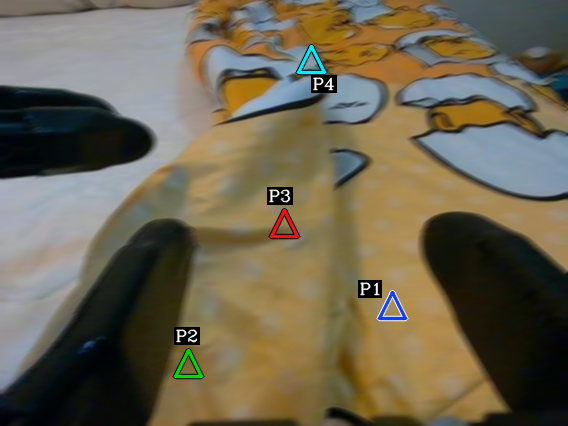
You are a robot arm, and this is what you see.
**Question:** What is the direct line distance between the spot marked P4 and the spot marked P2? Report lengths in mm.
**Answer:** 495 mm.

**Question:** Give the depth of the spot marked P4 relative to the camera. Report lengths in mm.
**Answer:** 553 mm.

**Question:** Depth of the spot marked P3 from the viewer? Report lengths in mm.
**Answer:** 207 mm.

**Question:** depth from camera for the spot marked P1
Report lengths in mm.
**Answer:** 211 mm.

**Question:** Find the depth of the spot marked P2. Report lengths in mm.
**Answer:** 181 mm.

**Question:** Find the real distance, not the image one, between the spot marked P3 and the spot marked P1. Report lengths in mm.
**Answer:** 80 mm.

